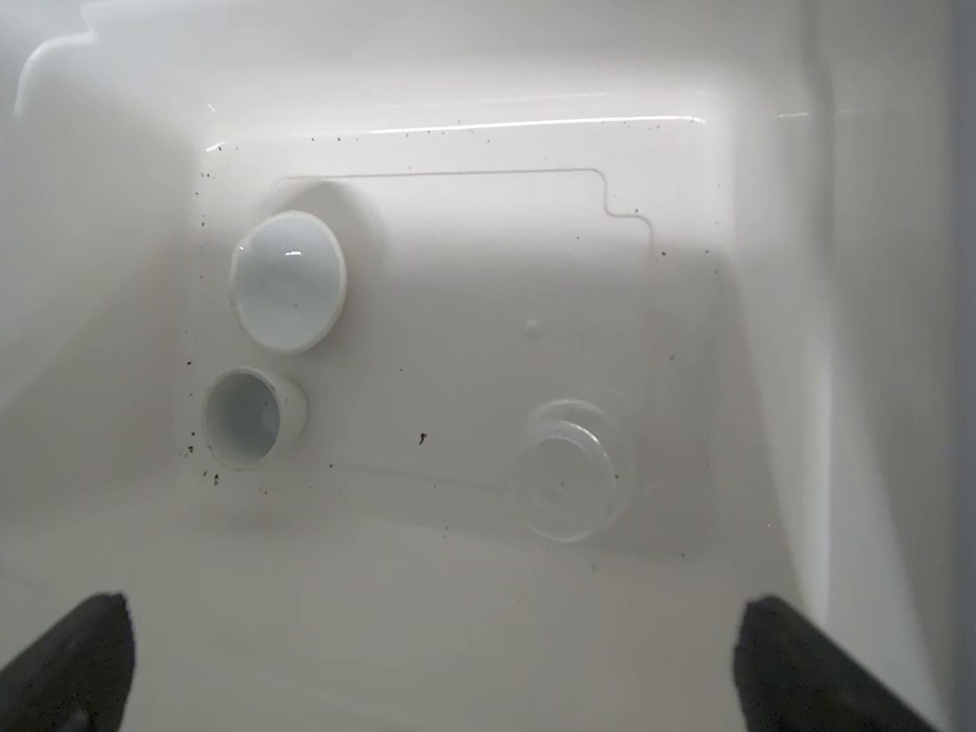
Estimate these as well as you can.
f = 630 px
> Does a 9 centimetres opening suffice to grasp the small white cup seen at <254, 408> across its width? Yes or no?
Yes.
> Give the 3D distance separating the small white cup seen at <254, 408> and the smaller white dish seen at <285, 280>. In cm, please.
Roughly 5.9 centimetres.
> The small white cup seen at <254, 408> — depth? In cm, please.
Roughly 29.5 centimetres.
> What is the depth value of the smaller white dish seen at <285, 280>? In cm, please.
Roughly 30.7 centimetres.
